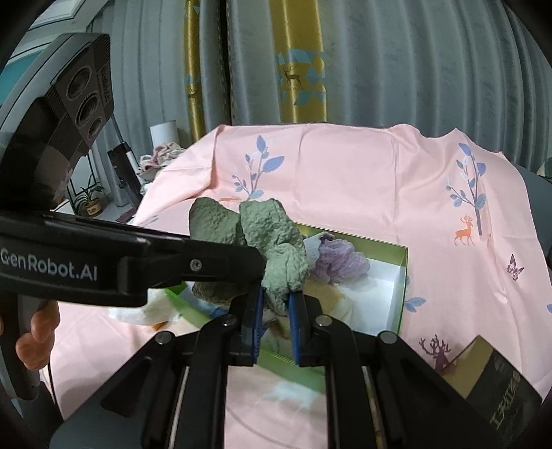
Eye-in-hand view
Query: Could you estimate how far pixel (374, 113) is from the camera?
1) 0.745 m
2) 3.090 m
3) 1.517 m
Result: 1
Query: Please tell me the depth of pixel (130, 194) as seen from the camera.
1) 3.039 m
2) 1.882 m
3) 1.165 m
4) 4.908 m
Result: 3
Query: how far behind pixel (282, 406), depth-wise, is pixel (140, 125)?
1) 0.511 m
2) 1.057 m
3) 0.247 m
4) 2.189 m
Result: 2
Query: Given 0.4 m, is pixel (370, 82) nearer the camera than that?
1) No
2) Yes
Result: 1
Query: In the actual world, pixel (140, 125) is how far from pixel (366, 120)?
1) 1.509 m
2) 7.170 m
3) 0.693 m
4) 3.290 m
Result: 1
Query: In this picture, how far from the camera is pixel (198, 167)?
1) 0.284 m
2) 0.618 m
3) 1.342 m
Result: 2
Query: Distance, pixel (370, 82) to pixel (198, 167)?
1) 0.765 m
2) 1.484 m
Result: 1
